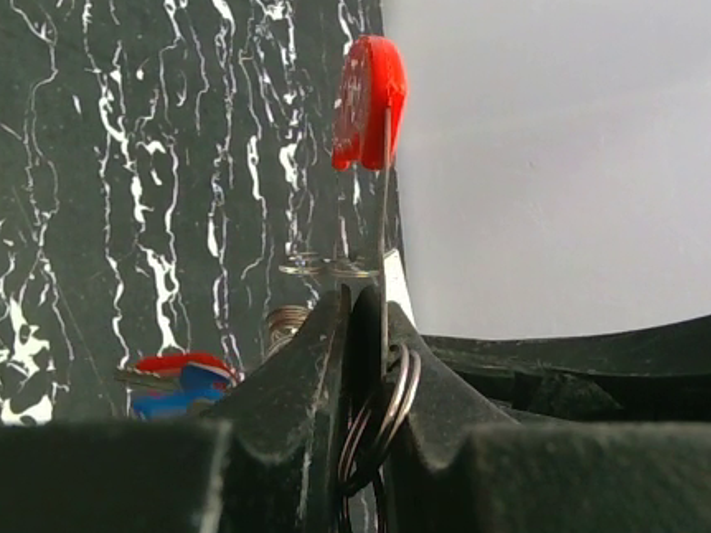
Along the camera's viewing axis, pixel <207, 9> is 48.2 centimetres out.
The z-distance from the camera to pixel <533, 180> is 74.3 centimetres.
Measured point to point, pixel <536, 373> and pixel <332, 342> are 8.4 centimetres apart.
